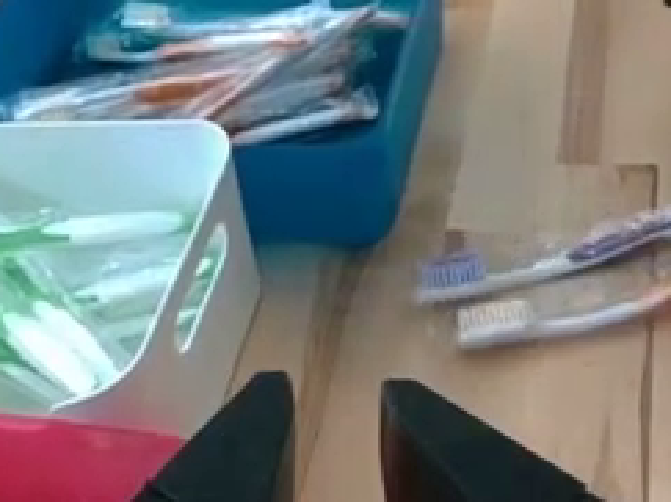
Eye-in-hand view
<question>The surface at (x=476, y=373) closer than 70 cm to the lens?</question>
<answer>Yes.</answer>
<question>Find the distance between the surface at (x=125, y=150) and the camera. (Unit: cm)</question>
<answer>38.0 cm.</answer>
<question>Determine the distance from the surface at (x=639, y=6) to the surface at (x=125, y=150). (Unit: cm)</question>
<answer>28.5 cm.</answer>
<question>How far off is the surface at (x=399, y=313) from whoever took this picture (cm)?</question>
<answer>38.3 cm.</answer>
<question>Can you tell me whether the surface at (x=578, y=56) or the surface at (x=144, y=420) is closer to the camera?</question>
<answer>The surface at (x=144, y=420).</answer>
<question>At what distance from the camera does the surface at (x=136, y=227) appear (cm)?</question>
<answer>37.9 cm.</answer>
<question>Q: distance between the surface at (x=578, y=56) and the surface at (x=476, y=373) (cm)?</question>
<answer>19.9 cm.</answer>
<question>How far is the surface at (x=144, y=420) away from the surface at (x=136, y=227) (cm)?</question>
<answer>10.4 cm.</answer>
